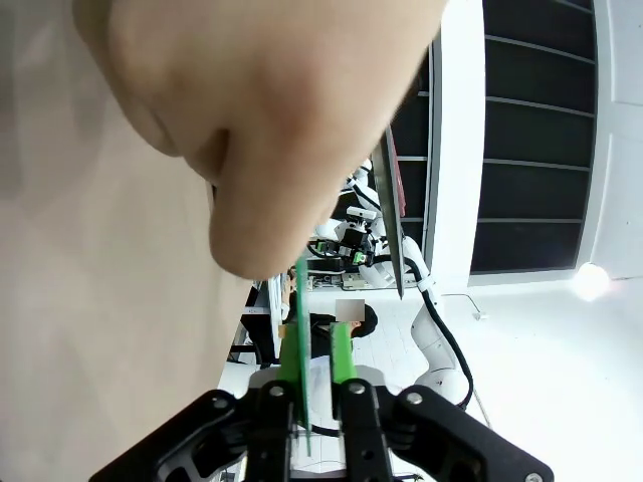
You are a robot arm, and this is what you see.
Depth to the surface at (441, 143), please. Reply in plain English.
About 428 cm from the camera.
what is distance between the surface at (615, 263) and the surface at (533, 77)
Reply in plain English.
Approximately 298 cm.
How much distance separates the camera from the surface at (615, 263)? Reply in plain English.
Maybe 418 cm.
